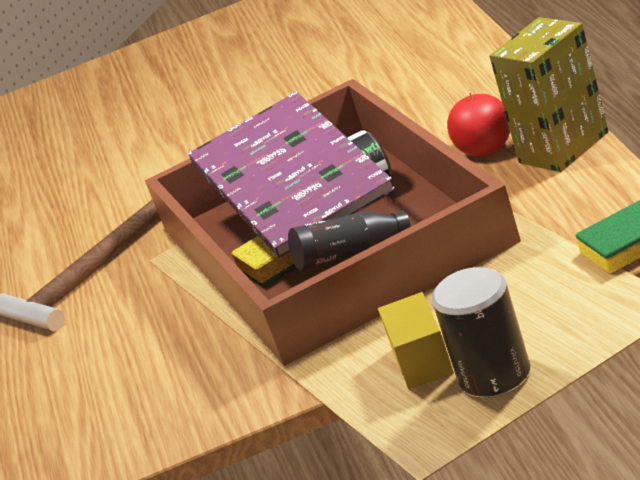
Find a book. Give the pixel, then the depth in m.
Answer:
(289, 170), 1.961 m

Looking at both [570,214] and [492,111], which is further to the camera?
[492,111]

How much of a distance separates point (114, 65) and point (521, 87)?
90.9cm

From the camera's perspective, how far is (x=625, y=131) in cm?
383.5

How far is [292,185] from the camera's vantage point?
193.9 centimetres

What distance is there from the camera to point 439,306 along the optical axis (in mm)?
1597

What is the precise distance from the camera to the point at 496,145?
79.21 inches

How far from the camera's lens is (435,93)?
221.8 centimetres

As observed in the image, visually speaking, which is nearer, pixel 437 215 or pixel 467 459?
pixel 437 215

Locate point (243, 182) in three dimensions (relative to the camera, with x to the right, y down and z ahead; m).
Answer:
(-0.090, -0.068, 1.966)

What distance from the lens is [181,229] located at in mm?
1998

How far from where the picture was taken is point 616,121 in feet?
12.748

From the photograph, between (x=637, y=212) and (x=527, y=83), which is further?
(x=527, y=83)

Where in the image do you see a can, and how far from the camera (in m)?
(481, 332), 1.589 m

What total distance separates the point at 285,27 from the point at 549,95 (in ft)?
2.404

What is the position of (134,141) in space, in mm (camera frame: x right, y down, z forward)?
(-263, -140, 2375)

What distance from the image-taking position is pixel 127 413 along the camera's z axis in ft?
5.926

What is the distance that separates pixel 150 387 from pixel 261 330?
13.9 centimetres

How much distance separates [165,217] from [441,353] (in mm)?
526
